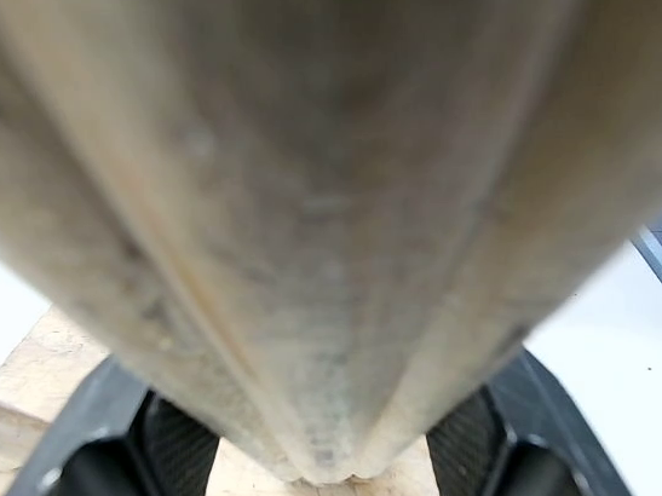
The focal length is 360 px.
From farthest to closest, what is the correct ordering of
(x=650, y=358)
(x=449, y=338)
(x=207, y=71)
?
(x=650, y=358) > (x=449, y=338) > (x=207, y=71)

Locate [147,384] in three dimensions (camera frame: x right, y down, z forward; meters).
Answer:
(-0.030, 0.022, 0.059)

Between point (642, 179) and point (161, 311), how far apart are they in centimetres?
5.7

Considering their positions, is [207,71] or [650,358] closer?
[207,71]

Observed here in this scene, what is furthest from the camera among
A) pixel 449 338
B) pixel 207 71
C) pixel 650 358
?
pixel 650 358

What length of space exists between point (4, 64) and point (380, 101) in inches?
1.32

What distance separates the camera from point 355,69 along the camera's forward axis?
3.2 centimetres

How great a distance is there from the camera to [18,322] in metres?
0.235

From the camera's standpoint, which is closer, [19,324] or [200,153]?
[200,153]

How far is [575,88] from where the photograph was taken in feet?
0.110

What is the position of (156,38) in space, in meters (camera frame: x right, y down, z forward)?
(-0.015, -0.018, 0.032)

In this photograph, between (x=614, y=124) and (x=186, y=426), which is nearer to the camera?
(x=614, y=124)

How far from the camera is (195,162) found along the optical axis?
0.036 m

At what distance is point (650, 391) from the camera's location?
0.568 ft

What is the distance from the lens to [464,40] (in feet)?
0.104

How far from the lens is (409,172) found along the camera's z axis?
3.7cm

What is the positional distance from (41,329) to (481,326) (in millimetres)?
271

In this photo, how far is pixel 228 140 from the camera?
35 millimetres

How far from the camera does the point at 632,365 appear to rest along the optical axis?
185 millimetres

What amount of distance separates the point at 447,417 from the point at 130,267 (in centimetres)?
6.1

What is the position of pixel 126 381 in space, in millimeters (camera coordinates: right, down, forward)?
(-33, 22, 60)
